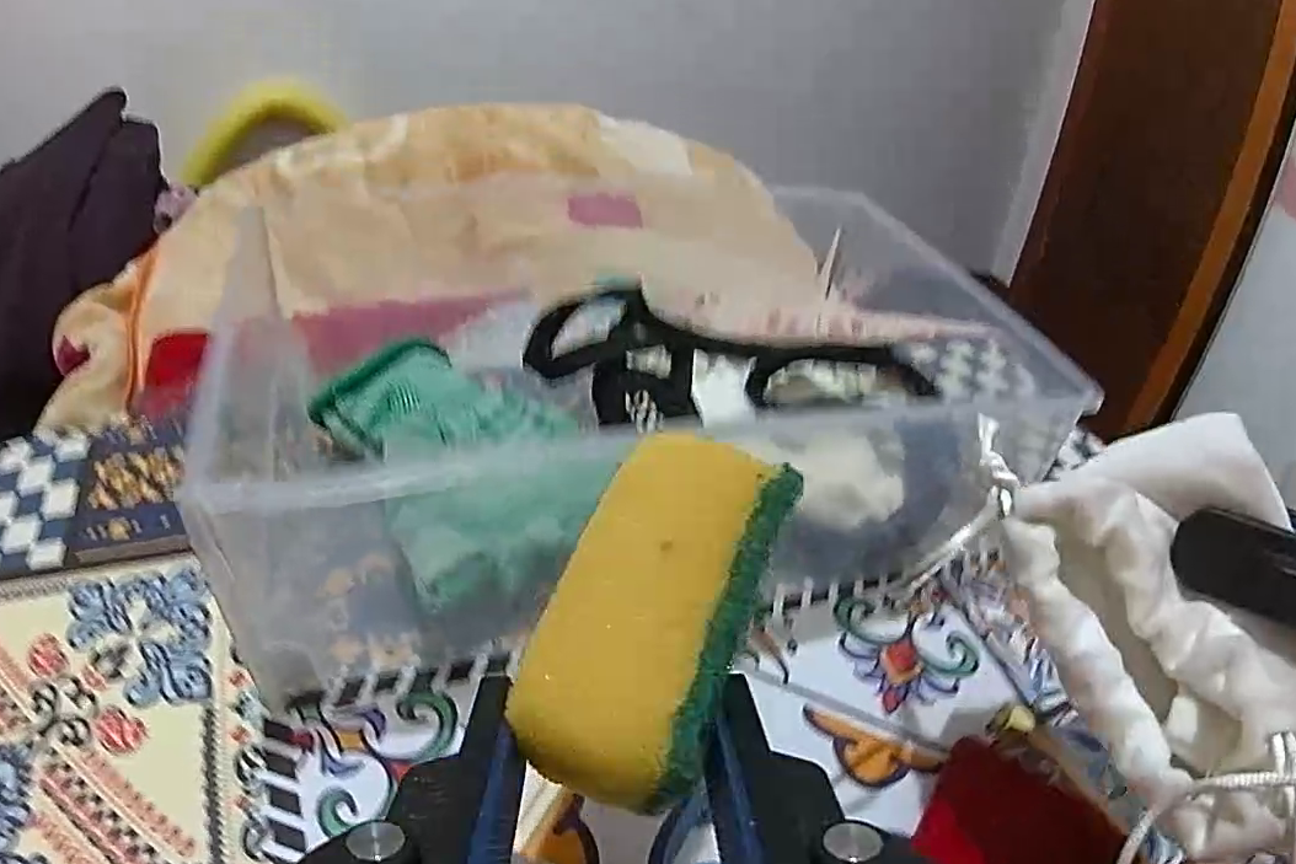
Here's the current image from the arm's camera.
the yellow-green sponge at (654, 613)_width	3.0 cm
the yellow-green sponge at (654, 613) z-depth	11.2 cm
